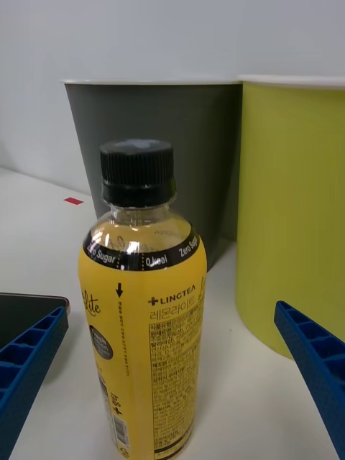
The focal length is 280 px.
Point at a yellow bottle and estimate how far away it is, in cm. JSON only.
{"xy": [143, 324], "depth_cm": 11.9}
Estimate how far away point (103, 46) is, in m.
0.446
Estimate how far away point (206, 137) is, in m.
0.257
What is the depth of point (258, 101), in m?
0.182
